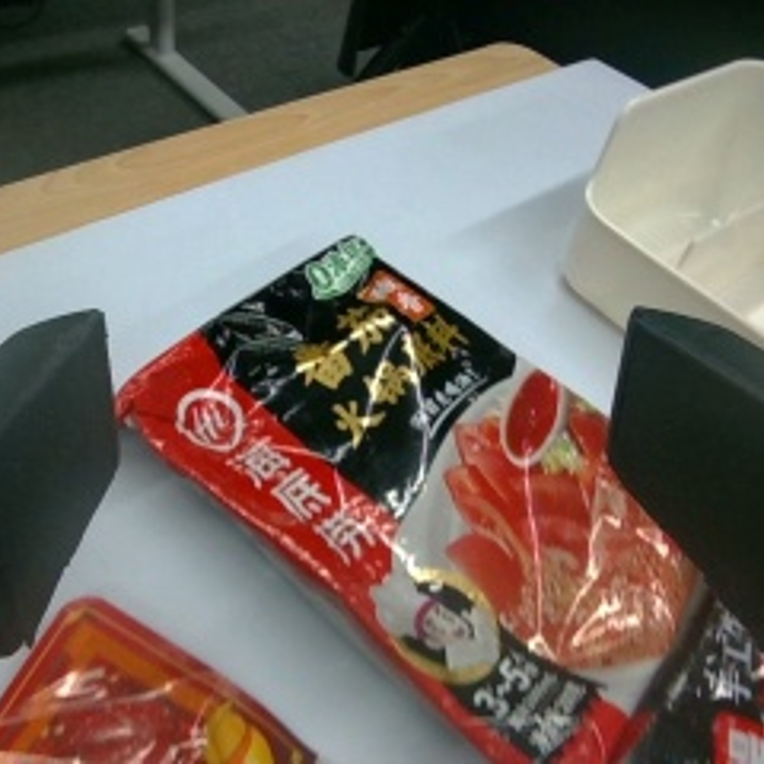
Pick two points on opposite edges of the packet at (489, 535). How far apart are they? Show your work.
True size ≈ 19.3 cm
Opposite edges: (237, 302), (646, 680)
Size in the image = √((646 − 237)² + (680 − 302)²) = 557 px
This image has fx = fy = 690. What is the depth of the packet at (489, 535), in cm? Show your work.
Depth = focal length × true size / size in the image = 690 × 19.3 / 557 = 23.9 cm
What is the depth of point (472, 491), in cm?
23.9
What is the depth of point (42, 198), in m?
0.38
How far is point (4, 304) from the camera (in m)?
0.30
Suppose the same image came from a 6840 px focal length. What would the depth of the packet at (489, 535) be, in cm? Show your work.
Depth = focal length × true size / size in the image = 6840 × 19.3 / 557 = 237.0 cm
